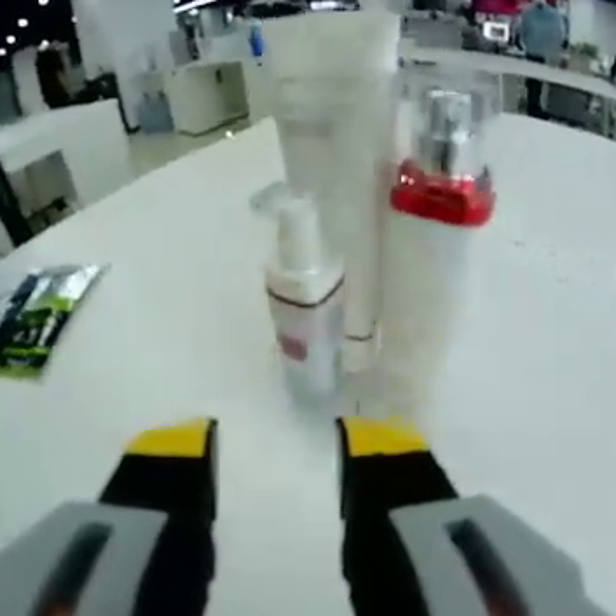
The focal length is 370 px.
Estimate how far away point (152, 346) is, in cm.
25.5
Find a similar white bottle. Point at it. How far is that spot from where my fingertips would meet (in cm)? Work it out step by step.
Where the fingertips would meet: pixel (308, 407), depth ≈ 12.8 cm
Similar white bottle: pixel (304, 274), depth ≈ 14.3 cm
Ahead = object depth - fingertip depth = 14.3 - 12.8 = 1.5 cm
Right of the fingertips ≈ -0.1 cm
Down from the fingertips ≈ -4.9 cm
Total distance = sqrt(ahead^2 + right^2 + down^2) = sqrt(1.5^2 + (-0.1)^2 + (-4.9)^2) = 5.1 cm
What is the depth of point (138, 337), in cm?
26.4
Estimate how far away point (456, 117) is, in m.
0.103
